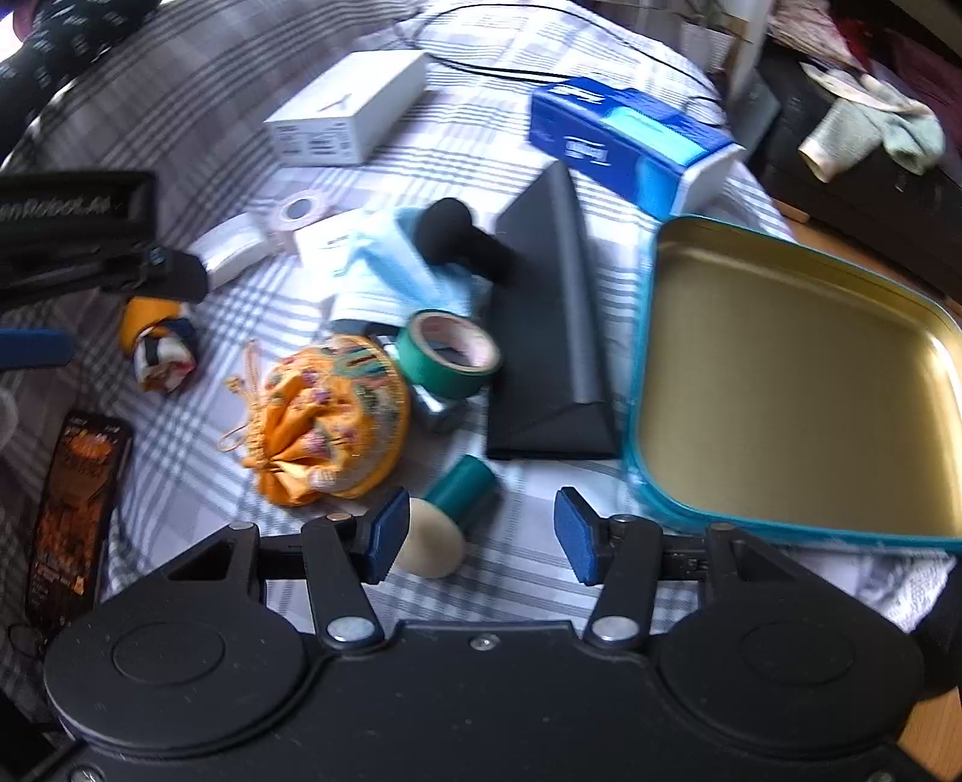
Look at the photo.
the green tape roll seen at <419, 370> aperture needed = 4.6 centimetres.
true distance the green tape roll seen at <419, 370> to the metal tray seen at <796, 397> = 22.4 centimetres.
the green tape roll seen at <419, 370> depth value = 19.9 centimetres.
